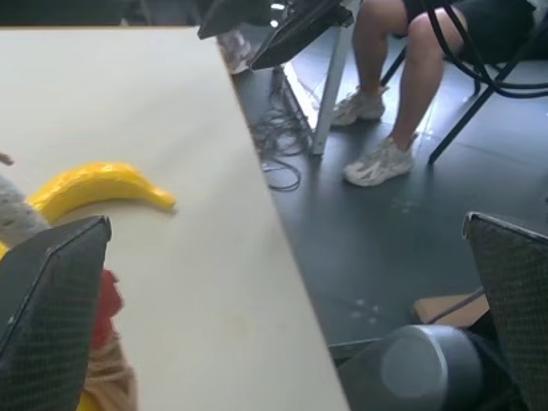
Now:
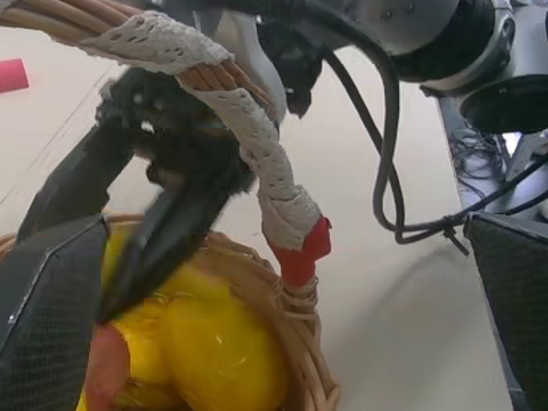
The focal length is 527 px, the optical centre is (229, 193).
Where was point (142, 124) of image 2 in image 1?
moved
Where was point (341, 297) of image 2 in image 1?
[163, 326]
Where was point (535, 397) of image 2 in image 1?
on the gripper
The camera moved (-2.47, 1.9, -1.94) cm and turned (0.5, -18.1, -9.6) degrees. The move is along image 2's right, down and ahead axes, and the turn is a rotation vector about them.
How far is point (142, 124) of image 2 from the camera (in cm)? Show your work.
Match in image 1: it moved, so can't triangulate
Depth ≈ 19.2 cm
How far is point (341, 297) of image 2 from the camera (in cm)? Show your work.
Match in image 1: (163, 326)
Lens distortion: small
With the camera's turn undone = (163, 326) rotated by (-0.5, 18.1, 9.6) degrees = (308, 333)
Shift in y = 333 − 297 = 36 px
Pixels from centre = 333 − 193 = 140 px
Depth = (focal length × move down − pixels from centre × move ahead) ÷ shift = (527 × 1.9 − 140 × (-1.94)) ÷ 36 = (1001.3 − (-271.6)) ÷ 36 = 1272.9 ÷ 36 = 35.4 cm
